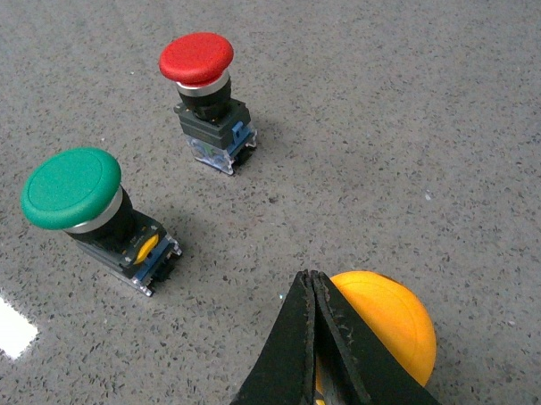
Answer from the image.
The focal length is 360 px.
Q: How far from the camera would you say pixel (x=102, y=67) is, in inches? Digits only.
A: 12.0
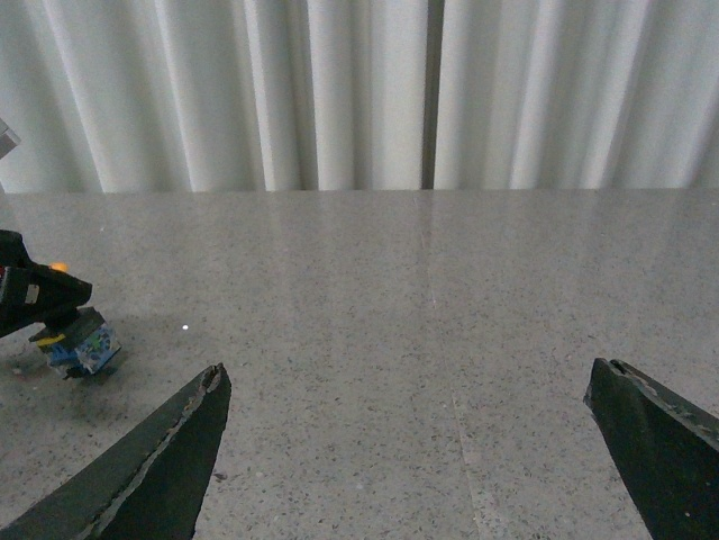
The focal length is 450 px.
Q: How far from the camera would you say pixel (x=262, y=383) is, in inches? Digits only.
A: 12.9
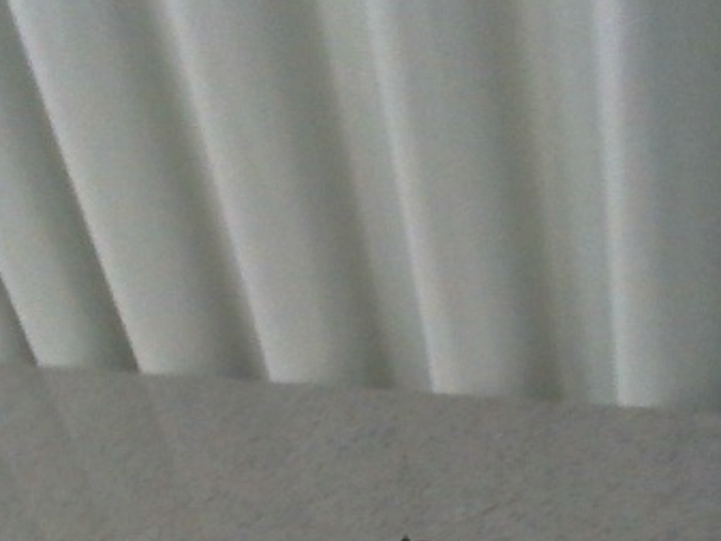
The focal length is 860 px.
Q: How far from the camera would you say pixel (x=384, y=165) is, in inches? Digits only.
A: 24.7
